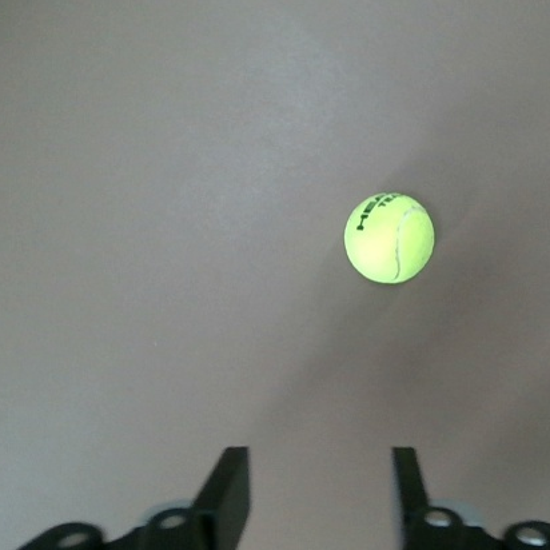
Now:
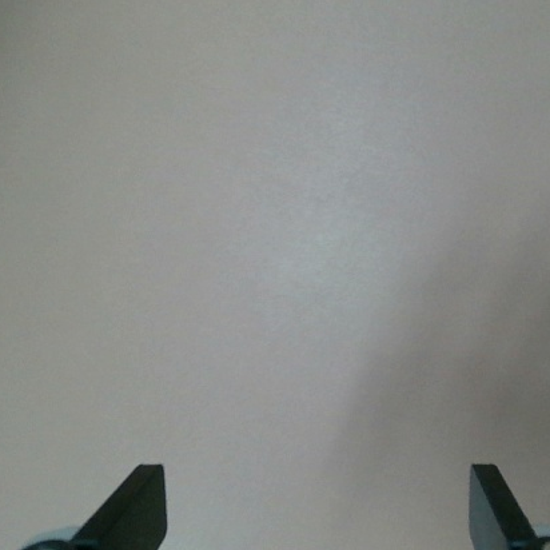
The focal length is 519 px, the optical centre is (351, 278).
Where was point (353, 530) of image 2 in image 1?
[341, 389]
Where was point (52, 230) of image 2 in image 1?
[139, 50]
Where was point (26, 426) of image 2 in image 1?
[62, 229]
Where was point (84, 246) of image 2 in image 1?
[168, 75]
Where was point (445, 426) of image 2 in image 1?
[443, 322]
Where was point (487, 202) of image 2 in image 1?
[536, 149]
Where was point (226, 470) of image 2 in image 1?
[246, 315]
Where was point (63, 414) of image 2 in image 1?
[103, 228]
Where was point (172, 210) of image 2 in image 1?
[264, 68]
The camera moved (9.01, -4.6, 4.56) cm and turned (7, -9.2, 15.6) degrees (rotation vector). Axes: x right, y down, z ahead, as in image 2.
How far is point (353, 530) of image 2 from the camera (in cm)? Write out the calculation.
Same point in image 1: (341, 389)
Lens distortion: small
With the camera's turn undone = (341, 389) rotated by (-7, 9.2, -15.6) degrees = (466, 446)
Parallax in x = 466 − 353 = 113 px
Pixels from centre = 466 − 351 = 115 px
Depth = (focal length × move right − pixels from centre × move ahead) ÷ parallax = (519 × 9.01 − 115 × 4.56) ÷ 113 = (4676.19 − 524.4) ÷ 113 = 4151.79 ÷ 113 = 36.7 cm
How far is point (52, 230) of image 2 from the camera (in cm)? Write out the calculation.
Same point in image 1: (139, 50)
Lens distortion: small
With the camera's turn undone = (139, 50) rotated by (-7, 9.2, -15.6) degrees = (196, 180)
Parallax in x = 196 − 52 = 144 px
Pixels from centre = 196 − 351 = -155 px
Depth = (focal length × move right − pixels from centre × move ahead) ÷ parallax = (519 × 9.01 − (-155) × 4.56) ÷ 144 = (4676.19 − (-706.8)) ÷ 144 = 5382.99 ÷ 144 = 37.4 cm
